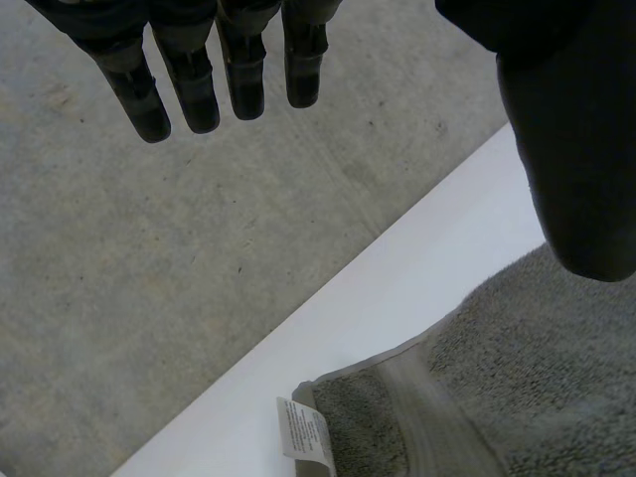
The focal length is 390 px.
Estimate how far from the lens the spot at pixel x=71, y=335 is. [millimeters]

484

Estimate how far from the lens the spot at pixel x=403, y=260 is. [millimeters]

484

Estimate how far from the lens the spot at pixel x=209, y=139 is. [millimeters]

543

Estimate how far from the lens the spot at pixel x=438, y=162 is. [millimeters]

679

Estimate how far from the lens the spot at pixel x=393, y=98 is. [millimeters]

647

